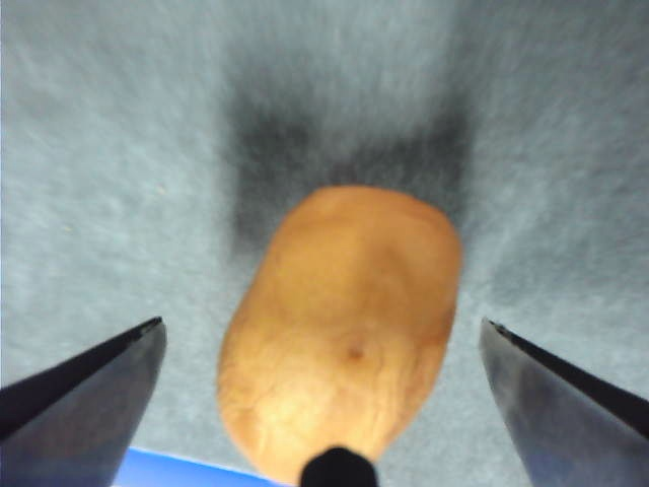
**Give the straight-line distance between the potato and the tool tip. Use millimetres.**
35

